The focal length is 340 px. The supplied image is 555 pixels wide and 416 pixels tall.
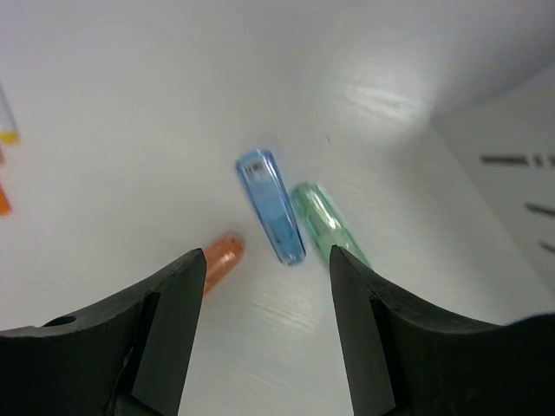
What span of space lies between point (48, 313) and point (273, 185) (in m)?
0.22

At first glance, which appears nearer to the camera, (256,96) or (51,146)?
(256,96)

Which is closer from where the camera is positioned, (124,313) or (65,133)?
(124,313)

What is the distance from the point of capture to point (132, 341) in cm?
7.6

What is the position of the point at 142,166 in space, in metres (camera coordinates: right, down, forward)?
(-0.101, -0.032, 0.252)

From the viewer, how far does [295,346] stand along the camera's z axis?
0.26 metres

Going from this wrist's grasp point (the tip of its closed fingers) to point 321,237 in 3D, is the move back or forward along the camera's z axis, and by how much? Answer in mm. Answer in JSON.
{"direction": "forward", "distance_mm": 89}

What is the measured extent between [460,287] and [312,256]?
0.11 metres

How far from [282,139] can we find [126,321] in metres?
0.18

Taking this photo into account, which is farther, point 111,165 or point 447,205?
point 111,165

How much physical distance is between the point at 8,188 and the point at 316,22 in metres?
0.26

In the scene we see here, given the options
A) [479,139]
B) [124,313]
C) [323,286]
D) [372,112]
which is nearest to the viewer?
[124,313]

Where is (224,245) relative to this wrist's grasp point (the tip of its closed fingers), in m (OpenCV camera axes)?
(-0.034, 0.006, 0.096)

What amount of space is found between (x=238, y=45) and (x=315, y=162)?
95mm

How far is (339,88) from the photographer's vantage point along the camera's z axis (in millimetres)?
229

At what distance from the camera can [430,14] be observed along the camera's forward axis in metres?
0.21

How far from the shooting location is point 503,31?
0.21 metres

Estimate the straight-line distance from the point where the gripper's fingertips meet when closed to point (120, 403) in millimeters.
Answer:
85

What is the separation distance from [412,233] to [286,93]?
13.0 cm

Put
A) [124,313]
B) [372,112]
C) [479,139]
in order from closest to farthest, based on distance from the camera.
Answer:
[124,313] → [479,139] → [372,112]

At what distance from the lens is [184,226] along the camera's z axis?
25.7cm

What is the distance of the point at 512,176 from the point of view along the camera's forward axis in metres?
0.18

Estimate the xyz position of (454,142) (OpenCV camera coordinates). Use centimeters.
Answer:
(11.2, -4.3, 21.7)

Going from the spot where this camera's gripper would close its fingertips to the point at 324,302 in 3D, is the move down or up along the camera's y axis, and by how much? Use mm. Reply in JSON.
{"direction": "down", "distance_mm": 49}

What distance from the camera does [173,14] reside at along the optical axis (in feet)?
0.76

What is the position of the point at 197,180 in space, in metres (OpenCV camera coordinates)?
(-0.060, -0.022, 0.250)

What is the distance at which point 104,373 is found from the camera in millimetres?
64
